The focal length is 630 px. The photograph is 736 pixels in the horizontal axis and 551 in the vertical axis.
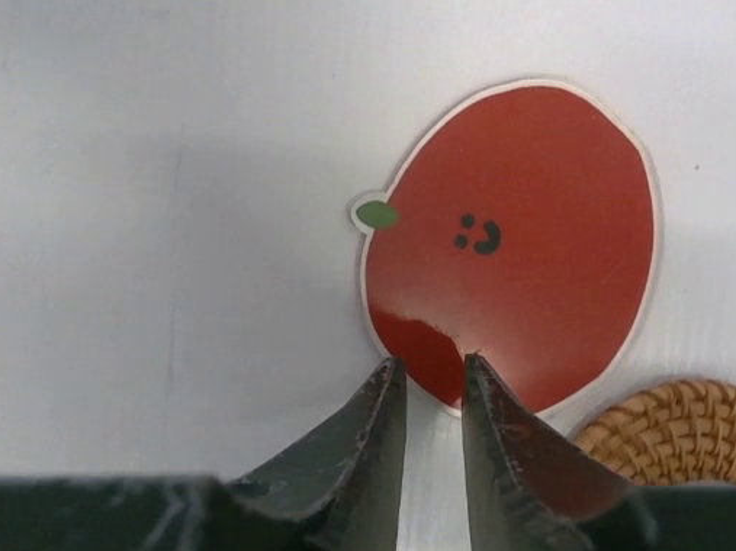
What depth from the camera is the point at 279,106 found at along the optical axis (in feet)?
0.464

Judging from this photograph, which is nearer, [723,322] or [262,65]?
[262,65]

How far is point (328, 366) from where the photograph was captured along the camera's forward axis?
148mm

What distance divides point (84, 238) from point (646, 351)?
14.1cm

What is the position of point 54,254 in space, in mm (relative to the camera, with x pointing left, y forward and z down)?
(63, 135, -4)

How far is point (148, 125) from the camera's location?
0.137 meters

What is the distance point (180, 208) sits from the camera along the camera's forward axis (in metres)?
0.139

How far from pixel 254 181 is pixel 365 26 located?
4.3 cm

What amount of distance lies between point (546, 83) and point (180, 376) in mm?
110

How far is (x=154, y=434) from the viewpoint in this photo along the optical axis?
0.142 m

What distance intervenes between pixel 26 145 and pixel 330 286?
6.7cm

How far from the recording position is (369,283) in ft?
0.484

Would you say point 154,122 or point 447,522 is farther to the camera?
point 447,522

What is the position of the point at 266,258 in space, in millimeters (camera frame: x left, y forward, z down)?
(22, 143, -4)

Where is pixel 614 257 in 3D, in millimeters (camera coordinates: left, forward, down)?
(-64, 157, -5)

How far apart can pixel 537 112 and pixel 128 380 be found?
112 mm

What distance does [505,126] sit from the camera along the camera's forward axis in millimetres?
148

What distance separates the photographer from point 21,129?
5.21 inches

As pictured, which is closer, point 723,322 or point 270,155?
point 270,155

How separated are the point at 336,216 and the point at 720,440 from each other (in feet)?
0.407

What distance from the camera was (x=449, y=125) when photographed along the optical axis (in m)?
0.147
